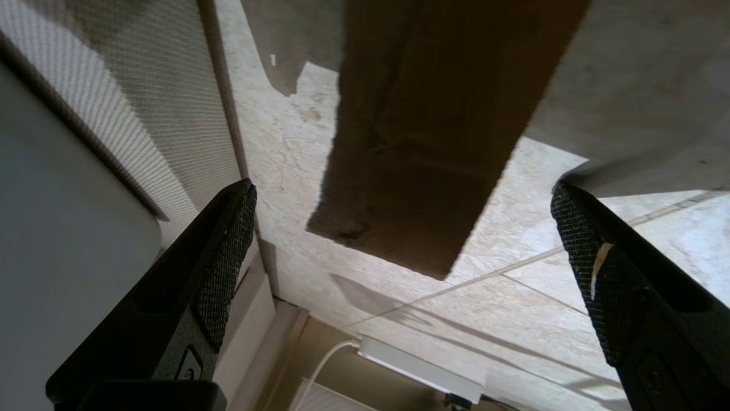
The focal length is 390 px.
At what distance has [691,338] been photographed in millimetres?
64

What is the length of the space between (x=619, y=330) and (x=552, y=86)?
0.056 m

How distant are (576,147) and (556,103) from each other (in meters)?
0.017

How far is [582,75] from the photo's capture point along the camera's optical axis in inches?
3.27

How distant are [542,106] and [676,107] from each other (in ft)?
0.088

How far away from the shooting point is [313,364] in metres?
0.764

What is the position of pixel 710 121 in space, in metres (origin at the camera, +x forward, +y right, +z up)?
(0.080, 0.072, 0.018)

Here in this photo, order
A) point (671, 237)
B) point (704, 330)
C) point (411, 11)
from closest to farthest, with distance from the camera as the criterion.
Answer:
point (704, 330)
point (411, 11)
point (671, 237)

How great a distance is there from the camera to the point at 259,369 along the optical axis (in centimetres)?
68.4

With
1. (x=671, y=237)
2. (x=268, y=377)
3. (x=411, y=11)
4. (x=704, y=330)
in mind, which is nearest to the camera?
(x=704, y=330)

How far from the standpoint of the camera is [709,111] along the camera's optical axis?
0.256 ft

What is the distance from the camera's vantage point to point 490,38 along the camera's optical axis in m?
0.083

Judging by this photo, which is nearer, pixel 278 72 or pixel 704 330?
pixel 704 330

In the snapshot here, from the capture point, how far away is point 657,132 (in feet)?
0.288

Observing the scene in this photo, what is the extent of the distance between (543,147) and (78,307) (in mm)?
177

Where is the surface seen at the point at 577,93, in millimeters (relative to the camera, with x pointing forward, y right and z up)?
(87, 48, 25)

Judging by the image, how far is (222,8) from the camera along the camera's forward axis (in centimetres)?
10.9

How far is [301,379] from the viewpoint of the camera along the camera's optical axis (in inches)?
29.42

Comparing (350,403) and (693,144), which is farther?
(350,403)

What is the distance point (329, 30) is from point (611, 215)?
0.280 feet

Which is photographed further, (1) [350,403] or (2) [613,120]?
(1) [350,403]

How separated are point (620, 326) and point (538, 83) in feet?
0.185

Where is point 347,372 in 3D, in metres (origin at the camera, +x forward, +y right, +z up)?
(0.777, -0.034, -0.329)
